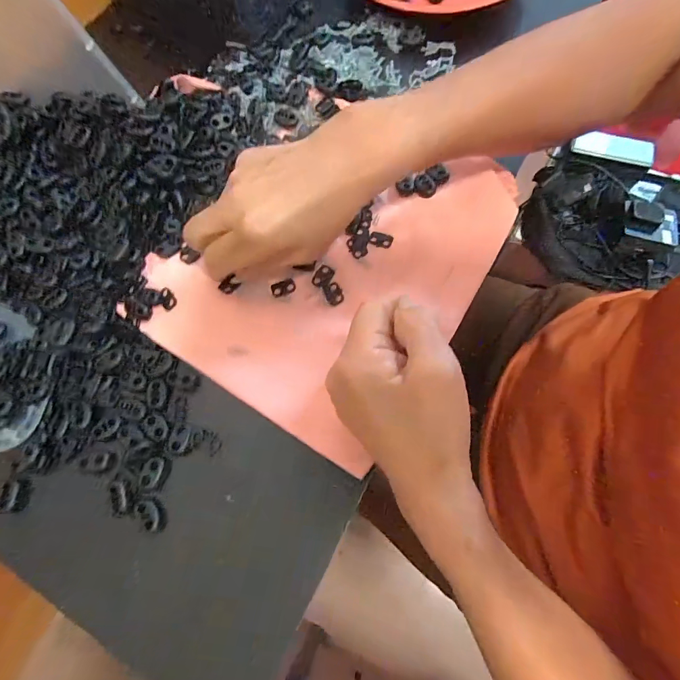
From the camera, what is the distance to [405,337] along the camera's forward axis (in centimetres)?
19.6

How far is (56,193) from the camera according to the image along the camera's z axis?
0.307 m

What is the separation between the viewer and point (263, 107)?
345mm

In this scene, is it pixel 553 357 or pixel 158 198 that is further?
pixel 553 357

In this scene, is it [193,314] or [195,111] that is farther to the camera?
[195,111]

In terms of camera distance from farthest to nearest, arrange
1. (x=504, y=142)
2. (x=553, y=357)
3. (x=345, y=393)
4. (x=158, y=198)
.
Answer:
(x=553, y=357)
(x=158, y=198)
(x=504, y=142)
(x=345, y=393)

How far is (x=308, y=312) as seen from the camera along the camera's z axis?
0.938 ft

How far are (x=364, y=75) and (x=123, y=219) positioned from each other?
259 millimetres

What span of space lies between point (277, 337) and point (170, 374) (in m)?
0.079

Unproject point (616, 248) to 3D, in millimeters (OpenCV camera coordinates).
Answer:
(413, -137, 574)

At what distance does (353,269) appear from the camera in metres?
0.293

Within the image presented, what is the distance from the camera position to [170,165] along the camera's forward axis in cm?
30.7

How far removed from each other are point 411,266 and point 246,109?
8.36 inches

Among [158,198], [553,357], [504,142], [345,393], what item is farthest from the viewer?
[553,357]

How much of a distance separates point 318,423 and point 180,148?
9.83 inches

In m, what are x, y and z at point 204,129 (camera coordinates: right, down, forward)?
(-0.115, -0.179, 0.328)

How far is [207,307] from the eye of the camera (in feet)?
0.949

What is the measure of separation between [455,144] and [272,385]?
0.198 metres

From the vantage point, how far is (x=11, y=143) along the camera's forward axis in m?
0.313

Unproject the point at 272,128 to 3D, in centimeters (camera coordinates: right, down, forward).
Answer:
(-5.9, -18.6, 33.8)

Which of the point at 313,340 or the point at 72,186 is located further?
the point at 72,186

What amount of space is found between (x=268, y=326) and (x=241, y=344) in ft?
0.077

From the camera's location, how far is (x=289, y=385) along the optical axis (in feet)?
0.869
